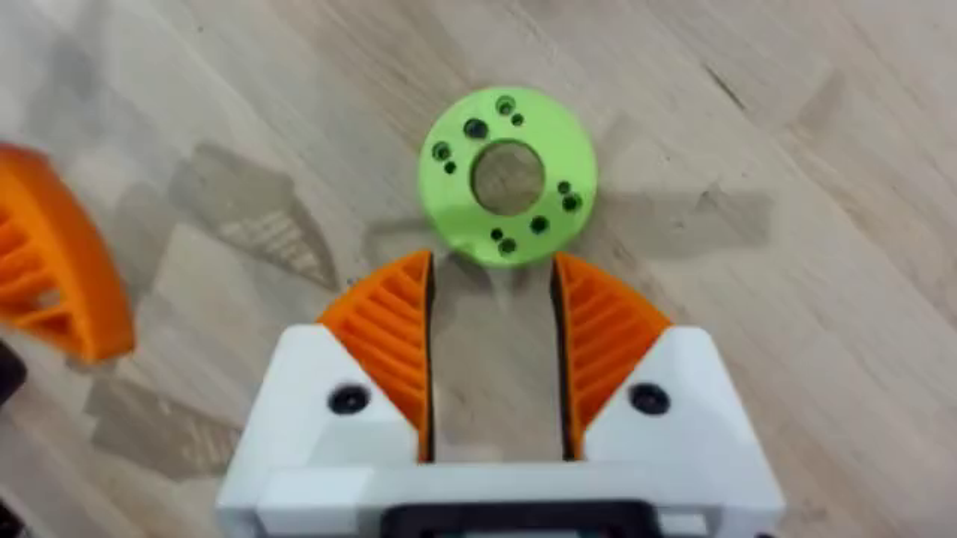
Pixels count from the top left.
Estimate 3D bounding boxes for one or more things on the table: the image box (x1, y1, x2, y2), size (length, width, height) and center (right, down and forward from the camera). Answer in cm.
1. green ring: [419, 87, 597, 266]; [8.5, 8.5, 2.0]; [1.4, -4.7, 27.7] cm

